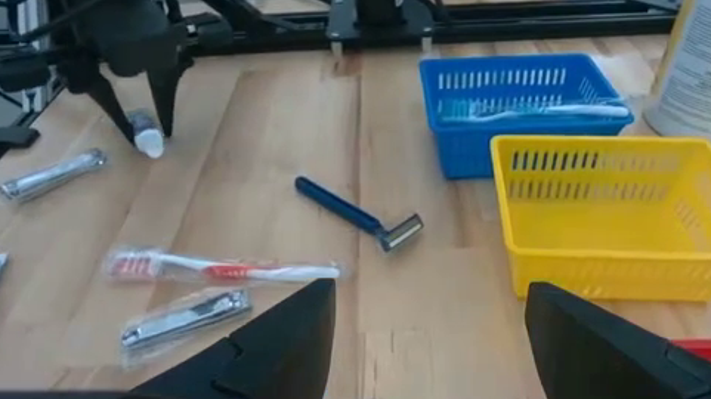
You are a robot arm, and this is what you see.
<question>Pixel column 191, row 280 is how far from the camera? I need it in cm.</question>
<answer>about 33.6 cm</answer>
<question>Pixel column 538, row 178 is how far from the camera? I need it in cm.</question>
<answer>about 34.7 cm</answer>
<question>Pixel column 652, row 367 is how far from the camera? I need it in cm.</question>
<answer>about 6.1 cm</answer>
<question>Pixel column 141, row 206 is how far from the camera? I need it in cm.</question>
<answer>about 40.0 cm</answer>
<question>Pixel column 401, row 265 is how far from the camera? I need it in cm.</question>
<answer>about 32.9 cm</answer>
<question>Pixel column 688, row 343 is how far from the camera? I need it in cm.</question>
<answer>about 21.1 cm</answer>
<question>Distance between pixel column 652, row 367 and pixel column 688, row 343 please
I need it in cm.</question>
<answer>about 19.5 cm</answer>
